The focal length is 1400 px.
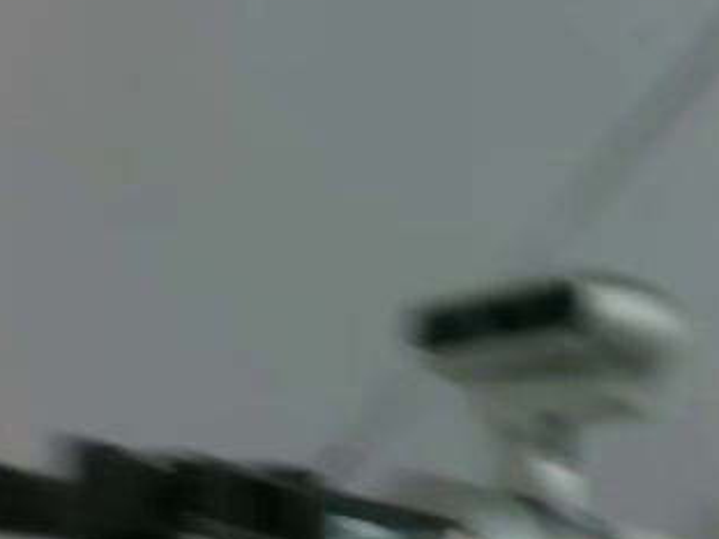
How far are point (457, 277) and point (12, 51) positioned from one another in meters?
0.316

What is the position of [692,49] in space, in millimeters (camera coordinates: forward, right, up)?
(837, 195, 130)

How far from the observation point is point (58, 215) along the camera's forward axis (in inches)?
34.15

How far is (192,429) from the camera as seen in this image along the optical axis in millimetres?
840

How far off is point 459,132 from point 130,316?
9.03 inches

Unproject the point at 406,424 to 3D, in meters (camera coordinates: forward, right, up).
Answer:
(0.825, 0.028, -0.092)

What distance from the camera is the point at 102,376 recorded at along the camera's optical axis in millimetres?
850

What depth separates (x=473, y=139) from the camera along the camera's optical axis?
2.767ft

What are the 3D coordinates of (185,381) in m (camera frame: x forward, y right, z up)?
(0.844, -0.105, -0.068)

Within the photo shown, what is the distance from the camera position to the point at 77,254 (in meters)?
0.863

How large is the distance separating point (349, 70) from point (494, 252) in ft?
0.471

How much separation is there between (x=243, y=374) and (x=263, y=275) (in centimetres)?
6.1

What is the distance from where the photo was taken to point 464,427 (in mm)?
820

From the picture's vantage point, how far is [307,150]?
2.805 ft

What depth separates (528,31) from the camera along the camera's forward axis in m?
0.849

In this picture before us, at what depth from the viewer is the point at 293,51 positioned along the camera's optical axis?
2.836 ft

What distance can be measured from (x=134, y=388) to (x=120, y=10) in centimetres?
23.9

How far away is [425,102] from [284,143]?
8.9cm
